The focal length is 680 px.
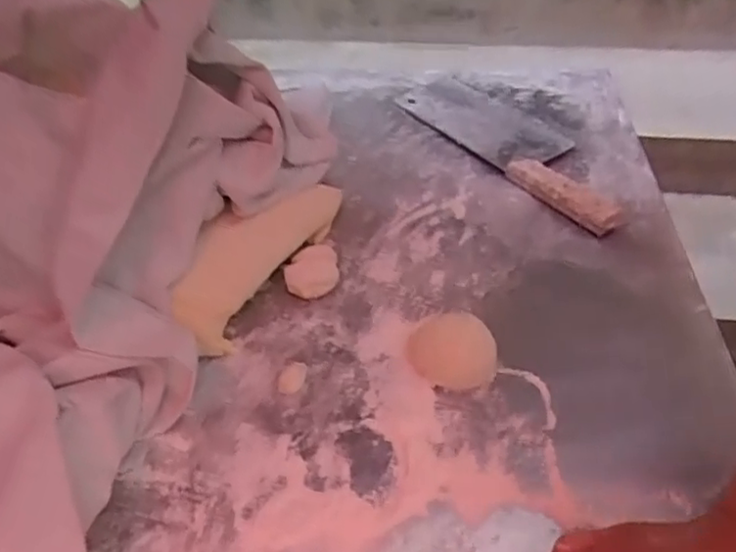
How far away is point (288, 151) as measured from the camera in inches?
25.03

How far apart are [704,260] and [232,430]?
4.001 feet

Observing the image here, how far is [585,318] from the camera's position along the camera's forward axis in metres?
0.565

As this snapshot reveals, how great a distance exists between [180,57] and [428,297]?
0.275 meters

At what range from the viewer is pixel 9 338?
0.544 m

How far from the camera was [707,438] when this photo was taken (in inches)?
18.94

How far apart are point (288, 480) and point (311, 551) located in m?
0.052

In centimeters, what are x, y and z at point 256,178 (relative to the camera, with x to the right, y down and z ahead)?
(-9.4, -8.2, 57.3)

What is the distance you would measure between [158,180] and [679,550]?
40.8 cm

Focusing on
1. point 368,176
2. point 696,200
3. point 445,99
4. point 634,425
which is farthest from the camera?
point 696,200

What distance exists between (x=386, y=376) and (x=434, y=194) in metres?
0.219

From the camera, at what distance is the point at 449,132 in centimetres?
73.8

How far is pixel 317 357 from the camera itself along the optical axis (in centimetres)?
55.3

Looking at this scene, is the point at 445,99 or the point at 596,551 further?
the point at 445,99

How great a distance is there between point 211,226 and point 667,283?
15.41 inches

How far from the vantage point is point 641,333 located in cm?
55.4

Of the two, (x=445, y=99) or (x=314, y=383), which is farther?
(x=445, y=99)

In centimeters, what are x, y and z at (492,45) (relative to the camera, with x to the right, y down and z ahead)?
(32.3, -59.6, 175.7)

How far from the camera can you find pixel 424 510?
44.9 cm

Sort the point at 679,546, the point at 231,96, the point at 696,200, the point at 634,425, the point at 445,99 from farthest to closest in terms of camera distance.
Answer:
the point at 696,200
the point at 445,99
the point at 231,96
the point at 634,425
the point at 679,546

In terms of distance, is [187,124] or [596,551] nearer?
[596,551]

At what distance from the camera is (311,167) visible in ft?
2.144

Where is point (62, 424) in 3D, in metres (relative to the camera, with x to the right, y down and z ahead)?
(-0.191, 0.093, 0.424)
